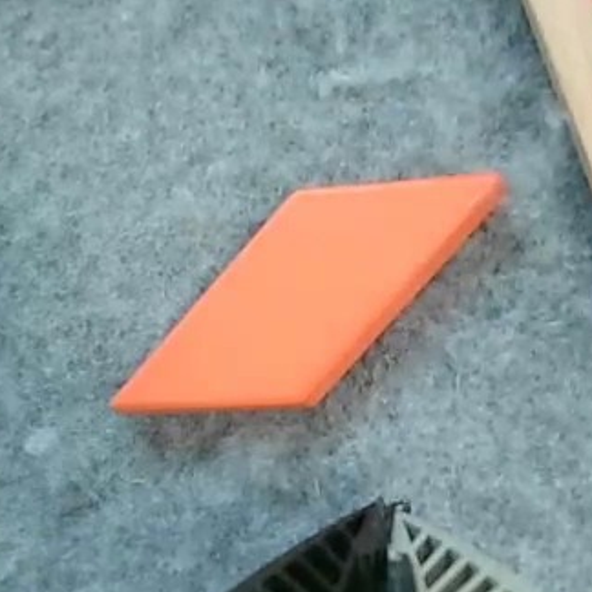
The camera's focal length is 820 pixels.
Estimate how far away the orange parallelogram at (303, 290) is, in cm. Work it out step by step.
True span ~ 2.6 cm
Endpoints: (249, 241), (367, 348)
Span in pixels = sqrt((367 - 249)**2 + (348 - 241)**2) = 159 px
Distance = focal length * true span / span in pixels = 820 * 2.6 / 159 = 13.4 cm
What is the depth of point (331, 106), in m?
0.14
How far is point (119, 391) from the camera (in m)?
0.14
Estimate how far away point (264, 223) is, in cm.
14.3
